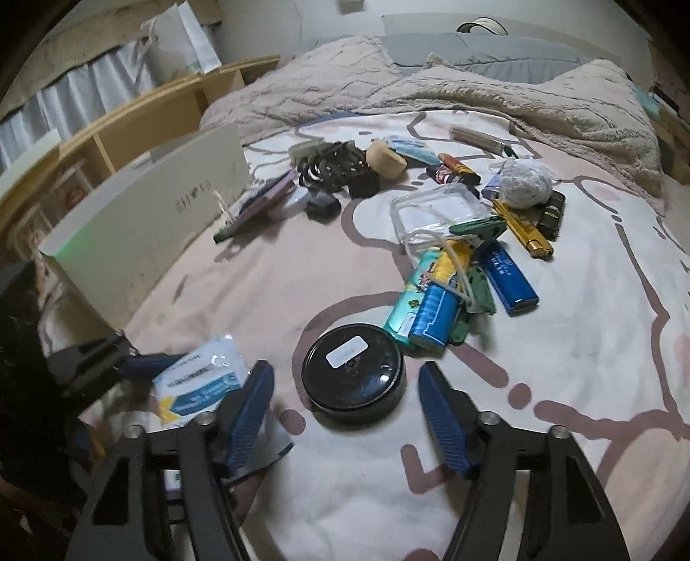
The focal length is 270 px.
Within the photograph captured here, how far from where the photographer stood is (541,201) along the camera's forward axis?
0.173 meters

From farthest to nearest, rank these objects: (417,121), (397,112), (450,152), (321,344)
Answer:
(397,112)
(417,121)
(450,152)
(321,344)

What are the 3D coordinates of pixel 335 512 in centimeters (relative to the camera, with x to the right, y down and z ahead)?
(-0.5, 8.8, 8.3)

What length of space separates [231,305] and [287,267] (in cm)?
5.1

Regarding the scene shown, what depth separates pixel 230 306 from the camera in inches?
7.20

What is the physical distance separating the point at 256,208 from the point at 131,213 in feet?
0.456

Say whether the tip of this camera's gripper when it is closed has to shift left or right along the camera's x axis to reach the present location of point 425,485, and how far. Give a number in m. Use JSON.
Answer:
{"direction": "right", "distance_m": 0.030}

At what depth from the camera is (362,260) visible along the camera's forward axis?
19.0 centimetres

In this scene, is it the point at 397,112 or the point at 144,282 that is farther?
the point at 397,112

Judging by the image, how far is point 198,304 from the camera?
0.192 metres

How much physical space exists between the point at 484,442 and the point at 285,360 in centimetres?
11.0

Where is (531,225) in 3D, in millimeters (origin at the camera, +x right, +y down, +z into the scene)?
(146, -57, 169)

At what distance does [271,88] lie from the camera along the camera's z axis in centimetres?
56.5

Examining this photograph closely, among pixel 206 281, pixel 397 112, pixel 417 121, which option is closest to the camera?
pixel 206 281

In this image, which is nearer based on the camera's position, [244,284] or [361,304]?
[361,304]

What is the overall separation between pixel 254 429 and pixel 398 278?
0.405ft

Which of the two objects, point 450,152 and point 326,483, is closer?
point 326,483

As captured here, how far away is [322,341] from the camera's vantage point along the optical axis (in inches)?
5.00

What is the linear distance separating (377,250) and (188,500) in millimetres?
184

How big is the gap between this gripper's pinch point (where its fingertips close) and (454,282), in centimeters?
7.5

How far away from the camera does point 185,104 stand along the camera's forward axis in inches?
31.01

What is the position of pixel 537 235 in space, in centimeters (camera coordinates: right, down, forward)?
(14.4, -4.6, 15.9)

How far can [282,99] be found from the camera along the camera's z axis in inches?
21.72

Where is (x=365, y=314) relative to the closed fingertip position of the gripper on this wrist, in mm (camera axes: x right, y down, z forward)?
(9, -26, 27)

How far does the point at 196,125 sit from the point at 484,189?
1.270 metres

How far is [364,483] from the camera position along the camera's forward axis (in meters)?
0.090

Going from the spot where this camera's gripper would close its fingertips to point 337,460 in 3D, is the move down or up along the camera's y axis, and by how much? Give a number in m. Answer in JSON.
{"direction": "down", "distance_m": 0.034}
